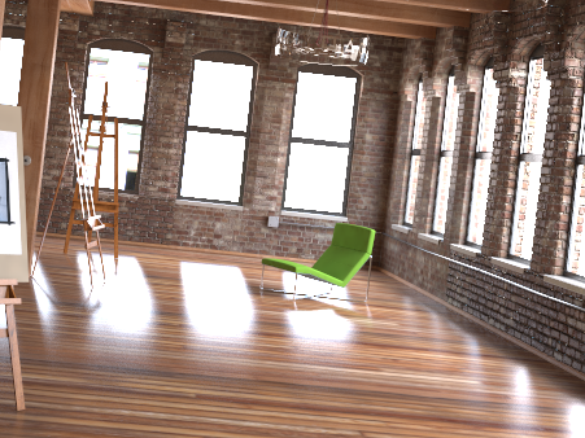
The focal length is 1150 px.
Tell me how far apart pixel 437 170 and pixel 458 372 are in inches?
237

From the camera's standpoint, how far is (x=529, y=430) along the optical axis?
6.95 m

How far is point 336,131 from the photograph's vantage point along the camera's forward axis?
16.4 meters

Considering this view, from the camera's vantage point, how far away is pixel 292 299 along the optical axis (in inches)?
465

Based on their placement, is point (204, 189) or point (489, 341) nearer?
point (489, 341)

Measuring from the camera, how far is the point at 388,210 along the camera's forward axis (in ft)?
53.3

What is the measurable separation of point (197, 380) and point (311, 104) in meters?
9.53

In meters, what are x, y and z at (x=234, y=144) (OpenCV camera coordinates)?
(-0.83, -1.06, 16.21)

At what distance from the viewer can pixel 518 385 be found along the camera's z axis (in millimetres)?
8429

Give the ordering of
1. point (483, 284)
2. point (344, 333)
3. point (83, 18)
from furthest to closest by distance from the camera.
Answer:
point (83, 18) > point (483, 284) > point (344, 333)

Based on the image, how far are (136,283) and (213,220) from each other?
14.6 feet

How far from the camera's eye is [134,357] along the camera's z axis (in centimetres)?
774

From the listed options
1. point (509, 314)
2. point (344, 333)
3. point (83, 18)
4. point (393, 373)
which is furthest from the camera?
point (83, 18)

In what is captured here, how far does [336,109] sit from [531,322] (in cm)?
675

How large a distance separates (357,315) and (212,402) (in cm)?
468

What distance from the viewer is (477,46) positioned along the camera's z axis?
1253cm

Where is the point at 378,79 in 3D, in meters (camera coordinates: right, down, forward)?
(1.20, -1.97, 16.23)

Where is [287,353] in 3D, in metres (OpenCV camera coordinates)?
(-0.04, 0.99, 8.61)

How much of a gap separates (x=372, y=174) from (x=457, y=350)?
6838 millimetres

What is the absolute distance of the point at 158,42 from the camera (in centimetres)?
1576

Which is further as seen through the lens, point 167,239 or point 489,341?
point 167,239

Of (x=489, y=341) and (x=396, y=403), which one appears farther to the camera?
(x=489, y=341)

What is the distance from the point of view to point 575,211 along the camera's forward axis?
998 centimetres
